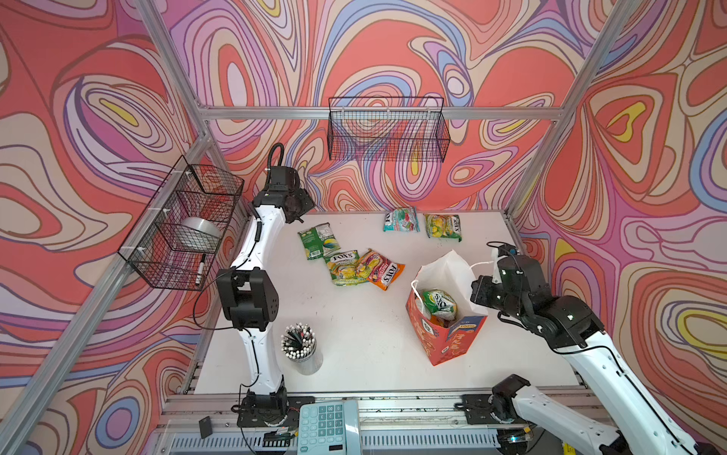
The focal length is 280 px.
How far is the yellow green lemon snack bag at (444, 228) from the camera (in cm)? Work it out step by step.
Physical size ≈ 14.8 cm
Endpoints: (426, 228), (461, 228)
Size in the image = 461 - 426 = 35 px
Distance = focal length * physical size / size in the image = 280 * 14.8 / 35 = 118.4 cm
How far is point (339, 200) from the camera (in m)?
1.233
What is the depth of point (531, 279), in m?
0.489
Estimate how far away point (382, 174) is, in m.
1.144
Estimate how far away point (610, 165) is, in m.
0.763
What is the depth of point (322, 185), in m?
1.176
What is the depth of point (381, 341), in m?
0.880
